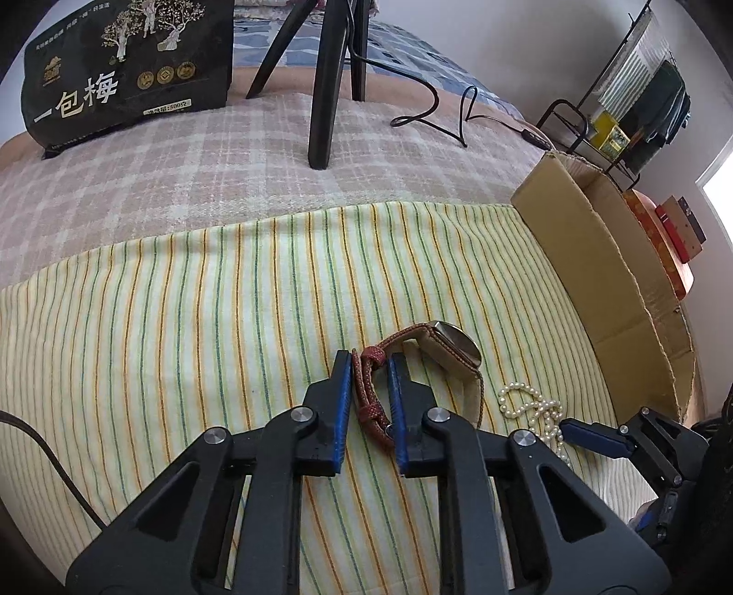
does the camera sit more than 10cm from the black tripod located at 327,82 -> Yes.
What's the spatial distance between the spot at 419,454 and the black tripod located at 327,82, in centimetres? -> 20.9cm.
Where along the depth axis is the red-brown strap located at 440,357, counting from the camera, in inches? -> 4.7in.
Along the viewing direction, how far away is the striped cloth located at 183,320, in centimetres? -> 10.5cm.
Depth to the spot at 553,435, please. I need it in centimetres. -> 12.3cm.
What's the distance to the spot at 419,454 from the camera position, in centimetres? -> 6.4cm.
